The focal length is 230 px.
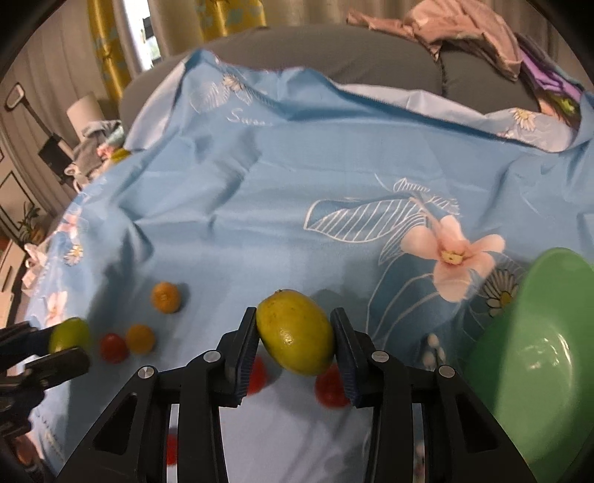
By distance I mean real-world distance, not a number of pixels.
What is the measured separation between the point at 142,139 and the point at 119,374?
1.692 feet

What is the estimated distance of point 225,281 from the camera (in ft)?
0.61

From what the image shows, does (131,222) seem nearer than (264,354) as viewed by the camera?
No

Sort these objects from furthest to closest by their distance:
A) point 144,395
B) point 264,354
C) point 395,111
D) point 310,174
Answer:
1. point 395,111
2. point 310,174
3. point 264,354
4. point 144,395

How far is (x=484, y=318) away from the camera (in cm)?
13.2

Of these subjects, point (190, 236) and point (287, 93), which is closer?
point (190, 236)

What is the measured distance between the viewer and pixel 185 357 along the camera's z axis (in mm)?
153

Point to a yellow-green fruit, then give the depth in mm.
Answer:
[295,334], 94 mm

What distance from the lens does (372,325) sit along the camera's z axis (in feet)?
0.49

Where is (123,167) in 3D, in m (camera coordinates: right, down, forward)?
(-0.363, -0.183, 0.353)

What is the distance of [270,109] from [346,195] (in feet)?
0.88

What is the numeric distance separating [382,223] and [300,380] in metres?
0.13

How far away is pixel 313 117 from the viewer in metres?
0.35

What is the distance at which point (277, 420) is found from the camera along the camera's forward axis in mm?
122

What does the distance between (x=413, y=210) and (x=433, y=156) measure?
0.16m

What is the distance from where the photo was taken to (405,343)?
12.2cm

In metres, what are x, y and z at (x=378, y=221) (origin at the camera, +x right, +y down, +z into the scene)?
(0.065, -0.026, 0.172)

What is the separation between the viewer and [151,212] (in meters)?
0.22
